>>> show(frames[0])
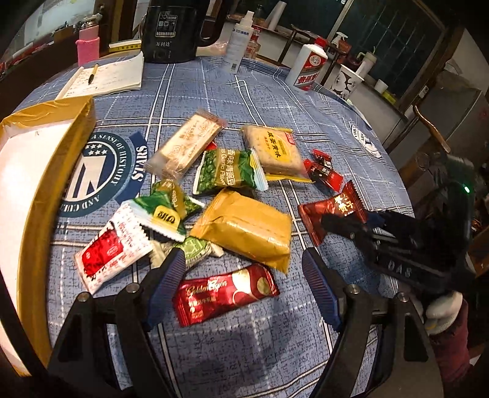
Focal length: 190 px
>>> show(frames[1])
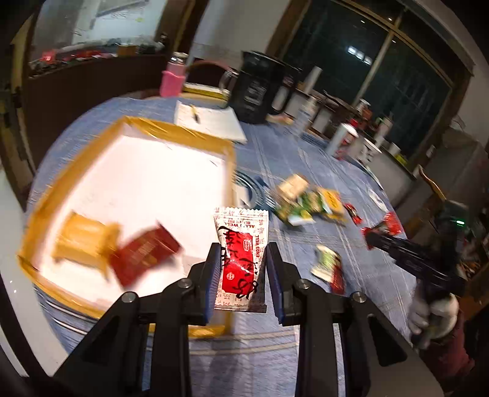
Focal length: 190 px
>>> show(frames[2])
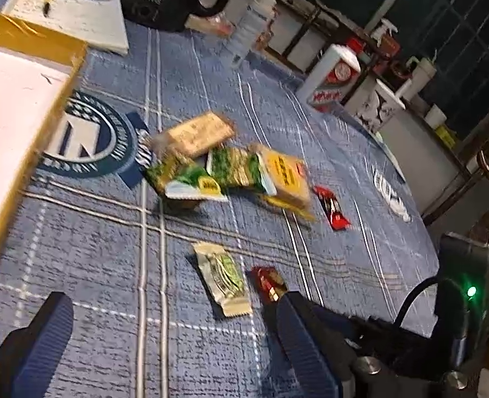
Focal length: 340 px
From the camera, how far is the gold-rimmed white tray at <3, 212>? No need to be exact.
approx. 5 inches
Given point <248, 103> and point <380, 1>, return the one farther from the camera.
point <380, 1>
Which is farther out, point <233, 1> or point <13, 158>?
point <233, 1>
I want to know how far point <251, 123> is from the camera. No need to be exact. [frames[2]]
approx. 18 inches
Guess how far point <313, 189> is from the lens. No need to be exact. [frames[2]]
approx. 17 inches
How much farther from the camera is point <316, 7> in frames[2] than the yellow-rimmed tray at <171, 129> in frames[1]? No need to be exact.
43 inches
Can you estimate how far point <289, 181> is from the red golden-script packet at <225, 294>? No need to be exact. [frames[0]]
approx. 6 inches
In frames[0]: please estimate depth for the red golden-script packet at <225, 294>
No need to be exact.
approx. 5 inches
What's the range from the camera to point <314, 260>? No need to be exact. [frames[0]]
approx. 4 inches
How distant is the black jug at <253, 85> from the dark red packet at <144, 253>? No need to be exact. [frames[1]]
approx. 21 inches
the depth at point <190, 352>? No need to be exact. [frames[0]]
approx. 4 inches
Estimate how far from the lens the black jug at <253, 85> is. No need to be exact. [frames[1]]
approx. 19 inches
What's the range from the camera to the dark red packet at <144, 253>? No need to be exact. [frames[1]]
approx. 6 inches
